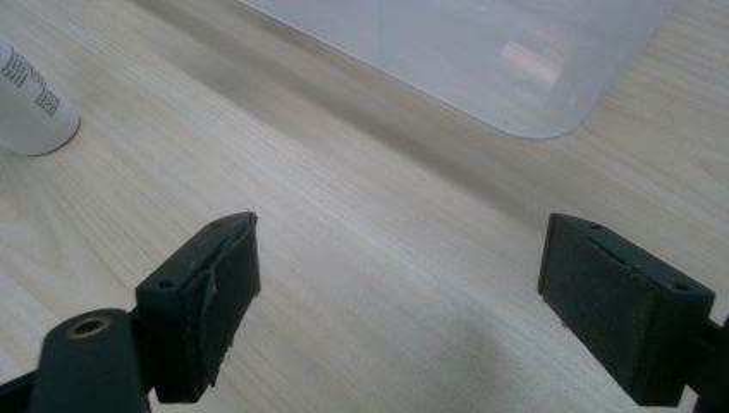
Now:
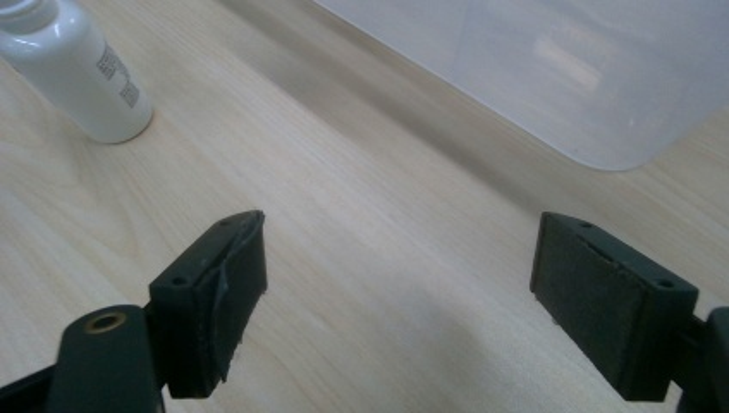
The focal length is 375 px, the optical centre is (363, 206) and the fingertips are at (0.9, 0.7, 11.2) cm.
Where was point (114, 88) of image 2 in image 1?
[27, 96]
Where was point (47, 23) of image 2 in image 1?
out of view
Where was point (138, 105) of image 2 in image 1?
[59, 114]
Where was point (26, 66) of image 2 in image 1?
out of view
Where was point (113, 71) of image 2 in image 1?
[23, 79]
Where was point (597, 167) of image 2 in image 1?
[528, 136]
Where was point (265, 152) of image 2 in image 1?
[194, 150]
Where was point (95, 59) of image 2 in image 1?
[1, 66]
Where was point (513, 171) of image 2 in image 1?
[447, 148]
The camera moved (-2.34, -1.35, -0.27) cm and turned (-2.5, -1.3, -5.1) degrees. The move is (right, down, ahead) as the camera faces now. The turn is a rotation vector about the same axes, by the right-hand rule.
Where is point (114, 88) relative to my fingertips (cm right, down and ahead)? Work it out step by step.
Match in image 1: (27, 96)
Lens distortion: small
With the camera's turn undone = (27, 96) rotated by (2.5, 1.3, 5.1) degrees = (49, 51)
Disparity in x = 49 - 114 = -65 px
Pixels from centre = 49 - 363 = -314 px
Depth = (focal length · move right - pixels from centre · move ahead) / disparity = (375 · (-2.34) - (-314) · (-0.27)) / (-65) = (-877.5 - 84.78) / (-65) = -962.28 / (-65) = 14.8 cm
Right of the camera ≈ -10.0 cm
Down from the camera ≈ -4.7 cm
From the fingertips = (right, down, depth) - fingertips = (-10.0, -4.7, 14.8) - (0.9, 0.7, 11.2) = (-10.9, -5.4, 3.6) cm
Would the fingertips close on that exact spot? no
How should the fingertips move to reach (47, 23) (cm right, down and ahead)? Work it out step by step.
Match in image 1: out of view, so can't triangulate
Depth by eye ≈ 12.2 cm
Right of the camera = (x - centre x) · depth / focal length = (47 - 363) · 12.2 / 375 = -10.3 cm
Down from the camera = (y - centre y) · depth / focal length = (23 - 206) · 12.2 / 375 = -6.0 cm
From the fingertips = (right, down, depth) - fingertips = (-10.3, -6.0, 12.2) - (0.9, 0.7, 11.2) = (-11.2, -6.7, 1.0) cm
Would the fingertips close on that exact spot? no
